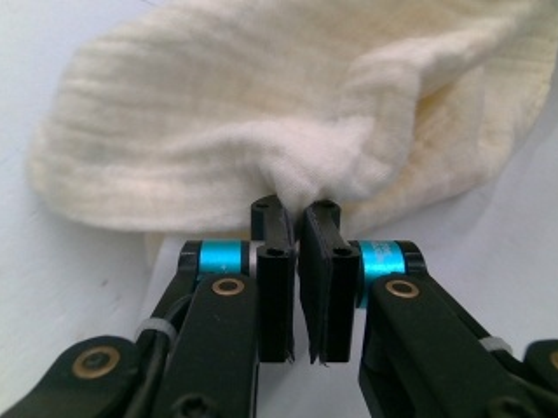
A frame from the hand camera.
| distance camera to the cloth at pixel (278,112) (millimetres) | 150 |
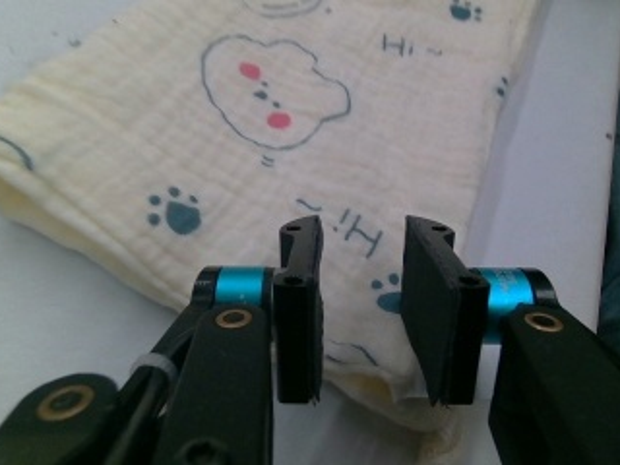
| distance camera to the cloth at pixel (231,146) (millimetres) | 138 |
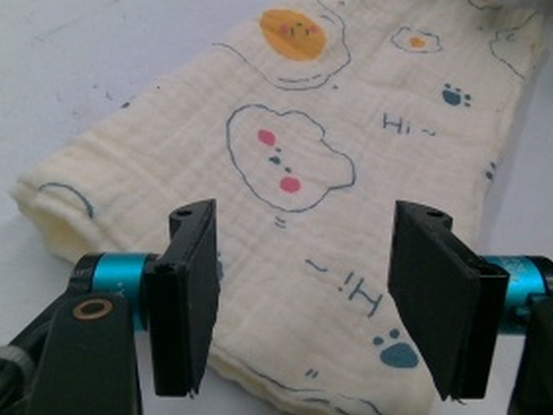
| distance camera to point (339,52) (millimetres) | 226 |
